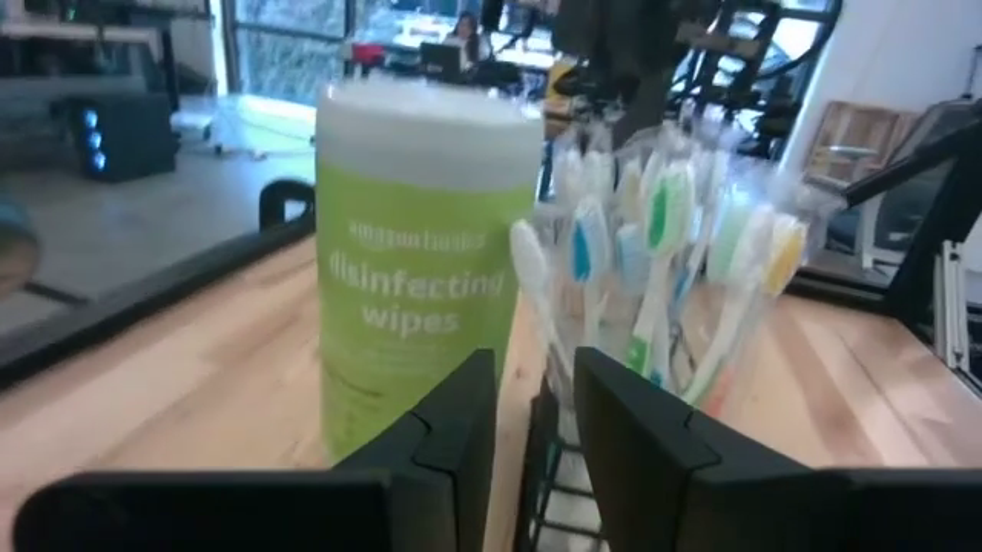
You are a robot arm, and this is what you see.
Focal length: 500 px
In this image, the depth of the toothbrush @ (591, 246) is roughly 0.183 metres.
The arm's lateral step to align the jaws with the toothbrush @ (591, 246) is 0.025 metres right.
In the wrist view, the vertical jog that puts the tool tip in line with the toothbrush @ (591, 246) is 0.005 metres up.
